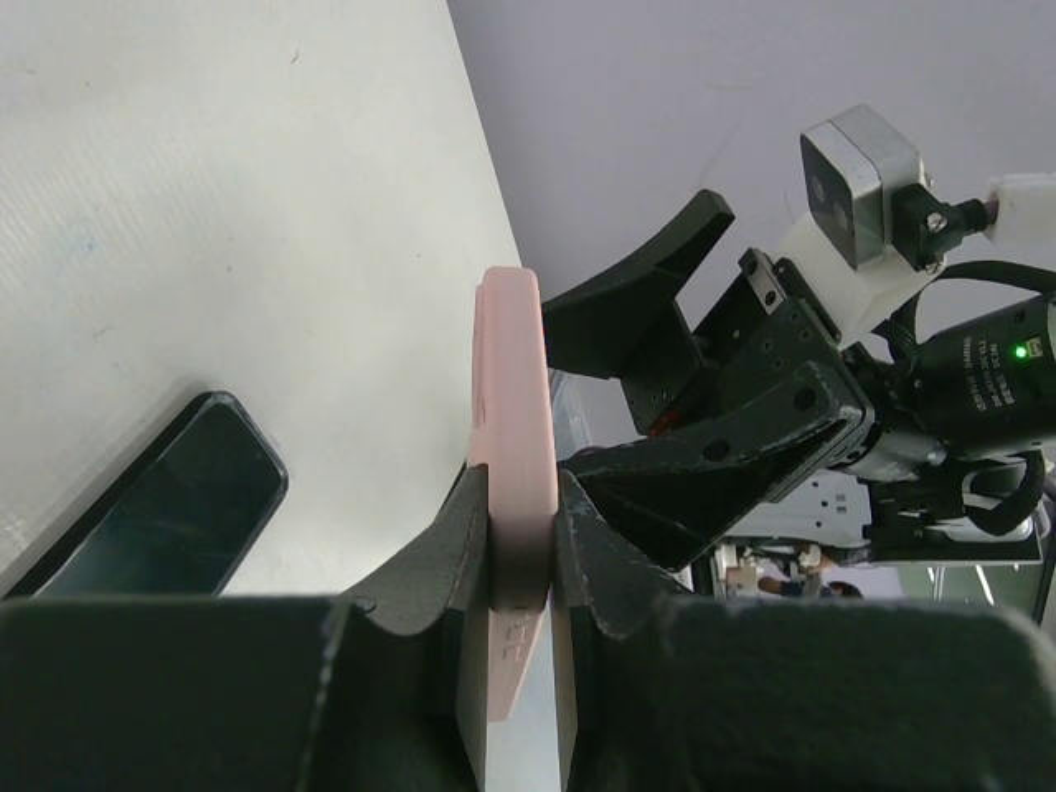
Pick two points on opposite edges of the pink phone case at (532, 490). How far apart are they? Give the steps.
Physical span: about 1.3 cm
Opposite edges: (489, 494), (557, 489)
Span in pixels = sqrt((557 - 489)^2 + (494 - 489)^2) = 68 px
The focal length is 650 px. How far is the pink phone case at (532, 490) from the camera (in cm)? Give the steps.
Depth = focal length * physical span / span in pixels = 650 * 1.3 / 68 = 12.4 cm
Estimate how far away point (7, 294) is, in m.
0.243
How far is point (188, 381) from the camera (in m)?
0.318
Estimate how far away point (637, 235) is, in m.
0.764
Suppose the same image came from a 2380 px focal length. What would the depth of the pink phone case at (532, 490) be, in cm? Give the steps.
Depth = focal length * physical span / span in pixels = 2380 * 1.3 / 68 = 45.5 cm
